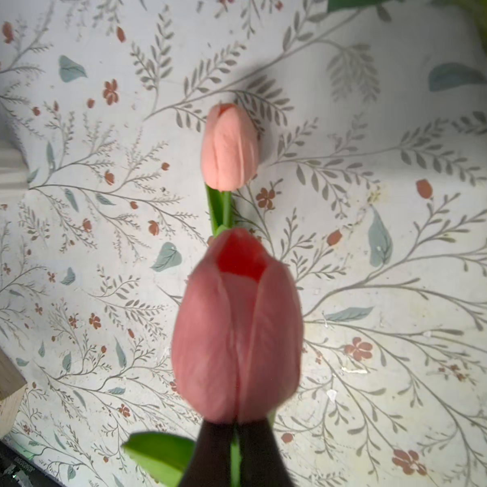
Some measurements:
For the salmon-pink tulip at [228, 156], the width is 0.029 m.
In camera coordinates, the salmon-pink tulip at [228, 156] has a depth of 0.140 m.
